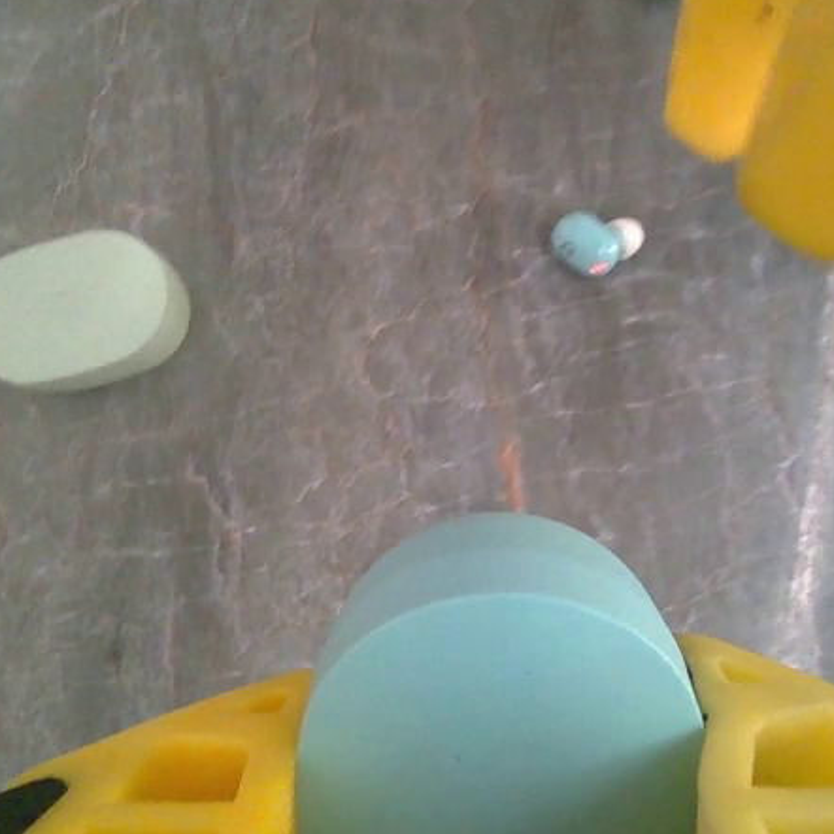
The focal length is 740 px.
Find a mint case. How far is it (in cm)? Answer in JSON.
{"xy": [78, 310], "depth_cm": 20.7}
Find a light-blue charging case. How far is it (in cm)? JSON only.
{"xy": [500, 716], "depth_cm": 6.5}
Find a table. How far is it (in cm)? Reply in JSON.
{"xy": [361, 129], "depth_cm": 24.0}
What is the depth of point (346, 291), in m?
0.23
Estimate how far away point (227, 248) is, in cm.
23.5
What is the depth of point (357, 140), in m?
0.24
